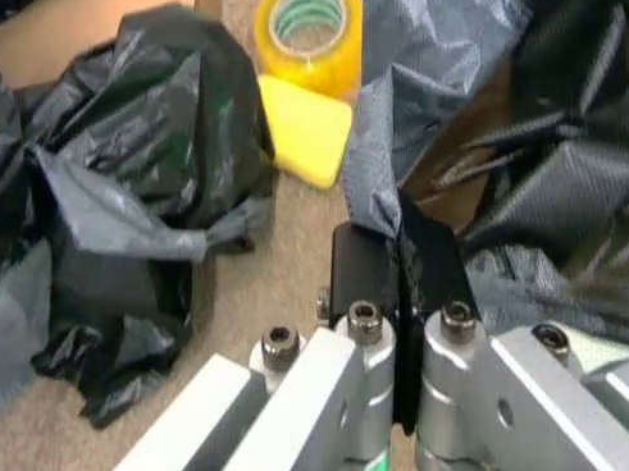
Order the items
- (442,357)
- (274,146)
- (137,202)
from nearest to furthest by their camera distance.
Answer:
1. (442,357)
2. (137,202)
3. (274,146)

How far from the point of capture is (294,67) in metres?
0.427

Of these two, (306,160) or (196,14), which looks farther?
(306,160)

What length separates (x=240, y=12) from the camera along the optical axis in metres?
0.517

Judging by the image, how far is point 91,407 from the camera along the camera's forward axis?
359 millimetres

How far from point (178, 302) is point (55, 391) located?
0.132 m

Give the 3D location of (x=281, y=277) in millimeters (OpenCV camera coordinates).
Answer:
(-30, 29, 394)

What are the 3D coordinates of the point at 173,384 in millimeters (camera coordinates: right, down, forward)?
(-120, 96, 373)

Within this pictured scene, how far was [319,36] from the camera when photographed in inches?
18.73

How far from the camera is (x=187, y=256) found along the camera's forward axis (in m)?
0.300

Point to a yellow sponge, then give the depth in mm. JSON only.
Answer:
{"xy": [306, 131], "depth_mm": 410}

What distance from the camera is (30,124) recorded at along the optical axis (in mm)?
298

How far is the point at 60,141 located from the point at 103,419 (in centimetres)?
17.5

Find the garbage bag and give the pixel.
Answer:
(556, 158)

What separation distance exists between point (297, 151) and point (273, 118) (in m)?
0.038

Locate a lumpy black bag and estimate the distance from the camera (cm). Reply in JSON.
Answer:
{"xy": [147, 158], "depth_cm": 30.7}

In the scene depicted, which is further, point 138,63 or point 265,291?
point 265,291

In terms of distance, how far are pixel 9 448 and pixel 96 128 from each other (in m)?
0.222

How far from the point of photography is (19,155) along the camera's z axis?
27.4 cm

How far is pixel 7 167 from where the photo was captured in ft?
0.872
